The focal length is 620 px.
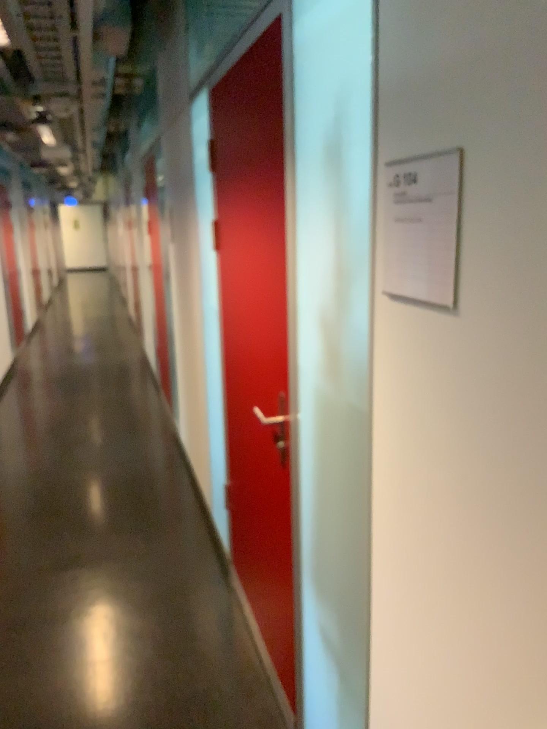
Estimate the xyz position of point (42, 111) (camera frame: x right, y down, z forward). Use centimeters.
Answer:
(-136, -146, 367)

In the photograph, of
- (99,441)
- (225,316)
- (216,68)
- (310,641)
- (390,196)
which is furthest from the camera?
(99,441)

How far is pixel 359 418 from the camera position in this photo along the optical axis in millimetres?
1237

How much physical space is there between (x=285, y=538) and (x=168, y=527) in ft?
5.40

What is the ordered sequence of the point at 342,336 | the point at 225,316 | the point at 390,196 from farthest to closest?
the point at 225,316 → the point at 342,336 → the point at 390,196

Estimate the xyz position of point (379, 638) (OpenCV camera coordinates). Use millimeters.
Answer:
(213, 562, 1236)

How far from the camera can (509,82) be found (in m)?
0.71

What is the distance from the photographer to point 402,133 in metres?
0.96

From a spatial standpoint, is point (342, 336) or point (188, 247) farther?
point (188, 247)

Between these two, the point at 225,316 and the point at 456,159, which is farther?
the point at 225,316

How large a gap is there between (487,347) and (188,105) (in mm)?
2558

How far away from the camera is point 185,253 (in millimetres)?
3168

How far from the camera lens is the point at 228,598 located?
2703mm

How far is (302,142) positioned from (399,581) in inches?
38.1

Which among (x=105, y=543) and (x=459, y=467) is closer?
(x=459, y=467)

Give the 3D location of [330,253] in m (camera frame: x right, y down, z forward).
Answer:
(0.12, -0.22, 1.31)

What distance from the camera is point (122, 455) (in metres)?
4.39

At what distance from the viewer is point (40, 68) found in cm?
283

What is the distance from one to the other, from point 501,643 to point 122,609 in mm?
2181

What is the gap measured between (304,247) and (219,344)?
1.29 meters

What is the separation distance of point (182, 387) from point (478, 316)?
9.13ft

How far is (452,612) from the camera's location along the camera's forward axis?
93 centimetres

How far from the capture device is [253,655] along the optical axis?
7.68ft
